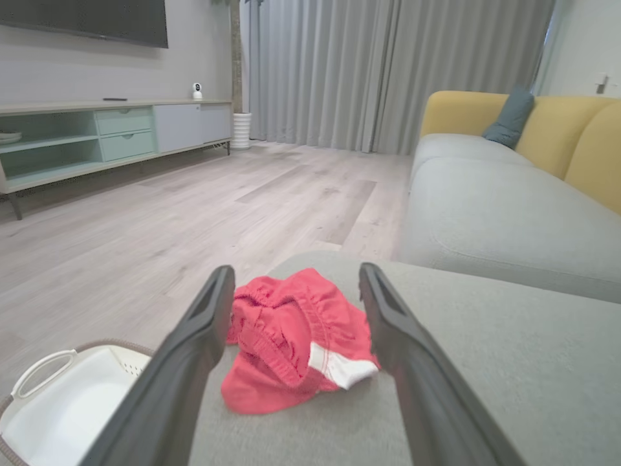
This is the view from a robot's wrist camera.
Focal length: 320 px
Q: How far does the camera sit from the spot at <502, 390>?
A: The depth of the spot at <502, 390> is 0.9 feet.
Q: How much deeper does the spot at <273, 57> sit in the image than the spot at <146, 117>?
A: Measured from the camera, the spot at <273, 57> sits behind the spot at <146, 117> by 5.6 feet.
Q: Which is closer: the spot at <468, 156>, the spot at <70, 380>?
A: Of the spot at <468, 156> and the spot at <70, 380>, the one in front from the camera's view is the spot at <70, 380>.
